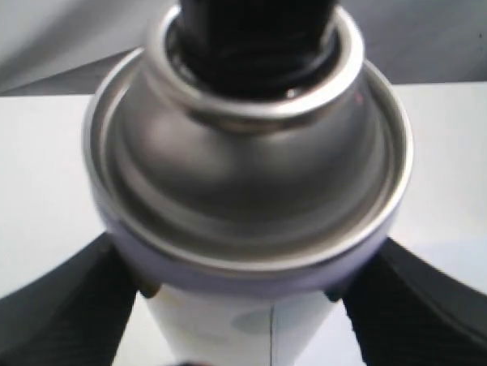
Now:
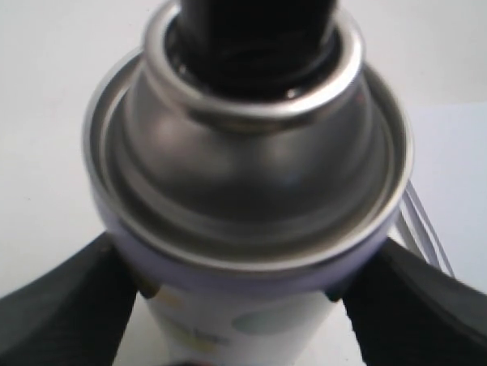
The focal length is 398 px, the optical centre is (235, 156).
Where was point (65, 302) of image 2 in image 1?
on the gripper
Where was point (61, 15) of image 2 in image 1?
[67, 175]
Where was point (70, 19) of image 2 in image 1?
[72, 179]
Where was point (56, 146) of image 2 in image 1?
hidden
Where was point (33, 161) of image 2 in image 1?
hidden
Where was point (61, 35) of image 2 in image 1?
[65, 194]
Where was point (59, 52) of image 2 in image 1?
[63, 210]
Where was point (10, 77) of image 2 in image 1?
[28, 234]
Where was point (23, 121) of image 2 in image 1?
[36, 271]
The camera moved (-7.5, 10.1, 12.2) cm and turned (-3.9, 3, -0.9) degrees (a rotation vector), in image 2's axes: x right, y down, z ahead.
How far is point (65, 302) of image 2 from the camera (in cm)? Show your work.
Same point in image 1: it moves with the camera, so can't triangulate
Depth by eye ≈ 7.6 cm
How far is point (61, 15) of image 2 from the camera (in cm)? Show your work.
Same point in image 1: (67, 175)
Lens distortion: small
Without the rotation = (67, 175) rotated by (3.9, -3, 0.9) degrees = (42, 145)
Parallax in y = 145 − 15 = 130 px
Pixels from centre = 145 − 156 = -11 px
Depth = (focal length × move down − pixels from centre × move ahead) / parallax = (398 × 10.1 − (-11) × 12.2) / 130 = (4019.8 − (-134.2)) / 130 = 4154 / 130 = 32.0 cm
